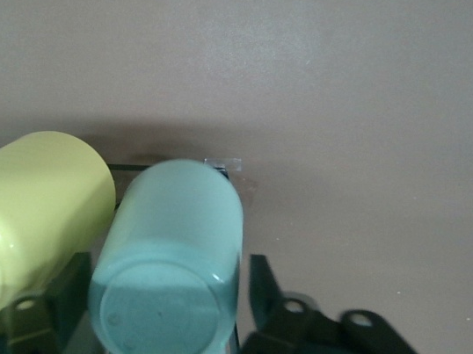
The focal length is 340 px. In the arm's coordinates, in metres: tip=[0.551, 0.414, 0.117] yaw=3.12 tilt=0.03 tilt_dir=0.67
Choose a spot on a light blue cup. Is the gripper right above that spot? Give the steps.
Light blue cup: pixel (164, 283)
Going straight down, the gripper lands at: (173, 268)
Gap right in the picture ≈ 0.001 m
Gap up in the picture ≈ 0.015 m, ignoring height (the point only appears below the landing spot because of the viewpoint)
Picture right, in the arm's axes = (cos(yaw), sin(yaw)) = (cos(3.12), sin(3.12)) = (-1.000, 0.022)
Picture up, in the arm's axes = (-sin(yaw), cos(yaw)) = (-0.022, -1.000)
Move = gap right × picture right + gap up × picture up = 0.001 × (-1.000, 0.022) + 0.015 × (-0.022, -1.000) = (-0.001, -0.015) m
New position = tip + move = (0.551, 0.414) + (-0.001, -0.015) = (0.550, 0.399) m
Length of the move = √((-0.001)² + (-0.015)²) = 0.015 m
Lined up (within 0.02 m)? 0.015 < 0.02, so yes
